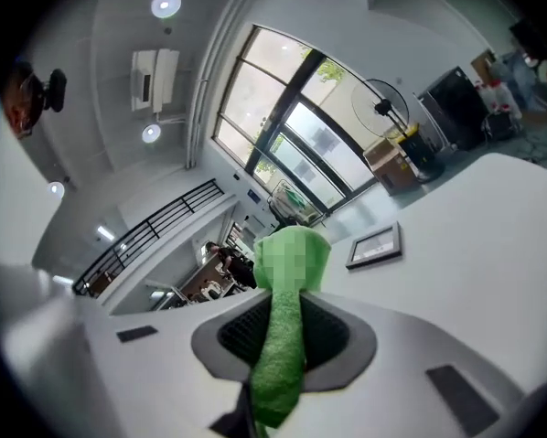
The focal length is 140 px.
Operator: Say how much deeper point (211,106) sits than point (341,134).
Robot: Estimated 0.88 m.
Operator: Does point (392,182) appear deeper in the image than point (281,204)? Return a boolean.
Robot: false
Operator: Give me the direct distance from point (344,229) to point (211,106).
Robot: I'd say 4.68 m.
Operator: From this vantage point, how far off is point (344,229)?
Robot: 2.26 m or so.
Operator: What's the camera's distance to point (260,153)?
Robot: Somewhere near 3.59 m.
